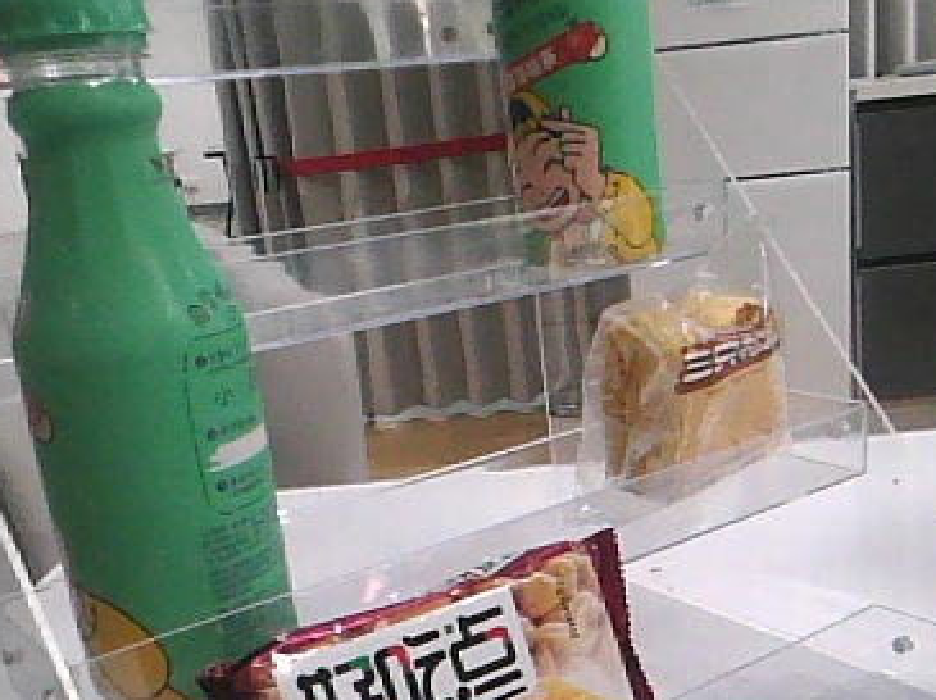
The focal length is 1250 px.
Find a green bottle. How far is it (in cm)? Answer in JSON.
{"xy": [142, 408], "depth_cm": 35.3}
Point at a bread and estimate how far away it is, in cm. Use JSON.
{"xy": [691, 385], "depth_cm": 48.7}
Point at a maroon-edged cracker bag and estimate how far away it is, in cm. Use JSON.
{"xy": [450, 693], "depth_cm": 37.5}
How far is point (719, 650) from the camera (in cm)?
62.0
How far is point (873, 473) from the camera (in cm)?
85.8
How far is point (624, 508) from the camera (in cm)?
46.7
